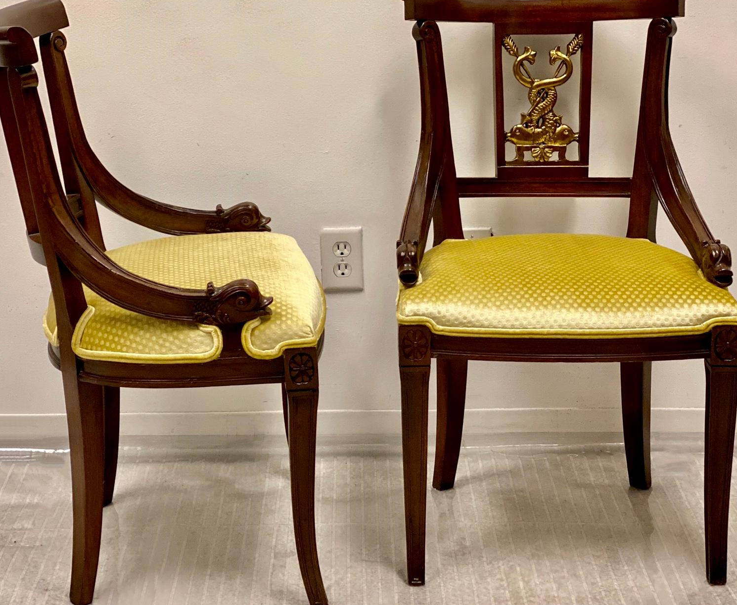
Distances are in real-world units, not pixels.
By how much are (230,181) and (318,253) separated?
0.22m

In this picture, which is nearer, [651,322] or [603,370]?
[651,322]

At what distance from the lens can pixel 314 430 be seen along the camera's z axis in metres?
1.25

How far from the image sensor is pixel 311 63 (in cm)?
160

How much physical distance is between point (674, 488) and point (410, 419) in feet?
2.11

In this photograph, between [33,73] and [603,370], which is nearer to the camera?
[33,73]

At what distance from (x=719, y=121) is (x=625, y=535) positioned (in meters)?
0.78

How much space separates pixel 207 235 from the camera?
1.49 m

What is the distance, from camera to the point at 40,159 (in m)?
1.12

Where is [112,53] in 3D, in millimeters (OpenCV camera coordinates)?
(-468, -454, 1577)

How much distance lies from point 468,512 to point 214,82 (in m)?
0.92

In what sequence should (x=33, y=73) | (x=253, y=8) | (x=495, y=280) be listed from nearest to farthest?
(x=33, y=73), (x=495, y=280), (x=253, y=8)

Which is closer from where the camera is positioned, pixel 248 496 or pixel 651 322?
pixel 651 322

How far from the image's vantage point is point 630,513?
1.58m

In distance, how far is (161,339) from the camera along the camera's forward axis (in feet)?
3.92

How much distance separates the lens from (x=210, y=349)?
1187 mm

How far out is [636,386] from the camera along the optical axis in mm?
1592

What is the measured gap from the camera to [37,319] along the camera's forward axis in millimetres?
1768

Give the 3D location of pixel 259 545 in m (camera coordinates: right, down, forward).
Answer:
(-0.19, 0.42, 1.51)

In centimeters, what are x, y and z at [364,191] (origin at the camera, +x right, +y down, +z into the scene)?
(-1, -21, 168)

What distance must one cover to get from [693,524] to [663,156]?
0.65 metres

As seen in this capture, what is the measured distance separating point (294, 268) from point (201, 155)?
42cm

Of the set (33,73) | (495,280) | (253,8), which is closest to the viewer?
(33,73)
